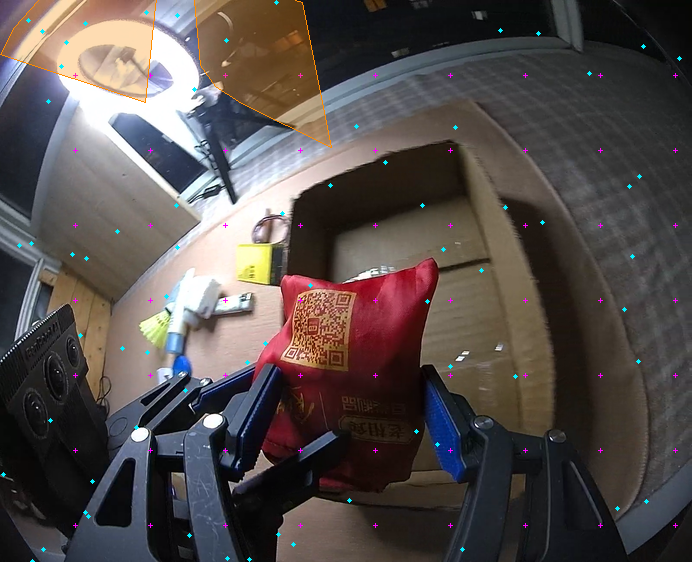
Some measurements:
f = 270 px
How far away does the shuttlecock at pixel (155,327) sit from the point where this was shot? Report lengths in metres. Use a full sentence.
The image puts the shuttlecock at pixel (155,327) at a depth of 0.369 meters.
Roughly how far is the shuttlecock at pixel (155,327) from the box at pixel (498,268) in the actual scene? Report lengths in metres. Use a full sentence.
A string stretched from the shuttlecock at pixel (155,327) to the box at pixel (498,268) would measure 0.488 meters.
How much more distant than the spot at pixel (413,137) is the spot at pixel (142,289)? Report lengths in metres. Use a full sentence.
Seen from the camera, the spot at pixel (142,289) lies further off than the spot at pixel (413,137) by about 0.261 meters.
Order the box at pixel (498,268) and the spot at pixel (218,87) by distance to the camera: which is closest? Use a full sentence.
Measured from the camera, the closer of the box at pixel (498,268) and the spot at pixel (218,87) is the box at pixel (498,268).
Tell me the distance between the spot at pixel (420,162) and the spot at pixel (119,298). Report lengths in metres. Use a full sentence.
Measured point to point, the spot at pixel (420,162) and the spot at pixel (119,298) are 0.968 meters apart.
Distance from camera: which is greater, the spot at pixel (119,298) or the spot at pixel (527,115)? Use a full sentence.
Between the spot at pixel (119,298) and the spot at pixel (527,115), the greater distance from the camera belongs to the spot at pixel (119,298).
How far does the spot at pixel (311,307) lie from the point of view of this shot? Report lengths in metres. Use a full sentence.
The spot at pixel (311,307) has a depth from the camera of 0.117 meters.
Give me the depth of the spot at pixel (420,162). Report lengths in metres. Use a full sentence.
From where the picture was taken, the spot at pixel (420,162) is about 0.208 meters away.
